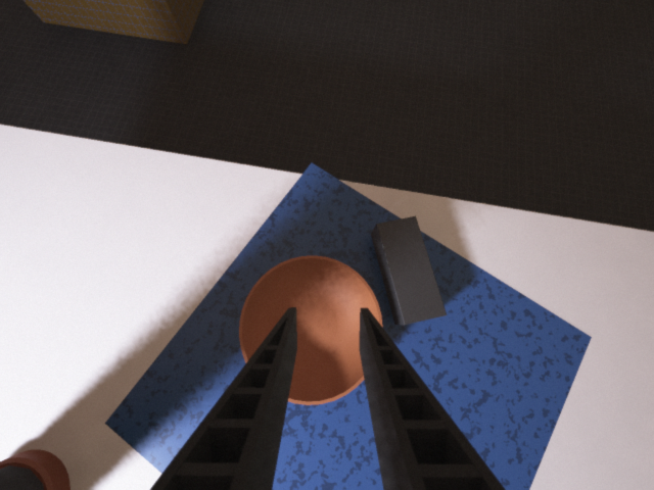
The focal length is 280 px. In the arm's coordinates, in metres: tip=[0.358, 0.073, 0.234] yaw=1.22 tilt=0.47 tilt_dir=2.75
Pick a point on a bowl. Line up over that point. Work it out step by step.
Bowl: at (319, 324)
Spot straight below the gripper: (324, 322)
Gap right in the picture ≈ -0.006 m
Gap up in the picture ≈ -0.001 m
Picture right, in the arm's axes = (cos(yaw), sin(yaw)) = (cos(1.22), sin(1.22)) = (0.344, 0.939)
Picture up, in the arm's axes = (-sin(yaw), cos(yaw)) = (-0.939, 0.344)
Move = gap right × picture right + gap up × picture up = -0.006 × (0.344, 0.939) + (-0.001) × (-0.939, 0.344) = (-0.001, -0.006) m
Target = tip + move = (0.358, 0.073) + (-0.001, -0.006) = (0.357, 0.067) m
Distance to move = √((-0.001)² + (-0.006)²) = 0.006 m
Already lined up (within 0.02 m)? 0.006 < 0.02, so yes
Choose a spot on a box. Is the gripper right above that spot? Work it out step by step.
Box: at (407, 272)
Spot straight below the gripper: (324, 322)
Gap right in the picture ≈ 0.090 m
Gap up in the picture ≈ 0.054 m
Picture right, in the arm's axes = (cos(yaw), sin(yaw)) = (cos(1.22), sin(1.22)) = (0.344, 0.939)
Picture up, in the arm's axes = (-sin(yaw), cos(yaw)) = (-0.939, 0.344)
Move = gap right × picture right + gap up × picture up = 0.090 × (0.344, 0.939) + 0.054 × (-0.939, 0.344) = (-0.020, 0.103) m
Target = tip + move = (0.358, 0.073) + (-0.020, 0.103) = (0.338, 0.176) m
Distance to move = √((-0.020)² + 0.103²) = 0.105 m
Lined up (within 0.02 m)? 0.105 ≥ 0.02, so no
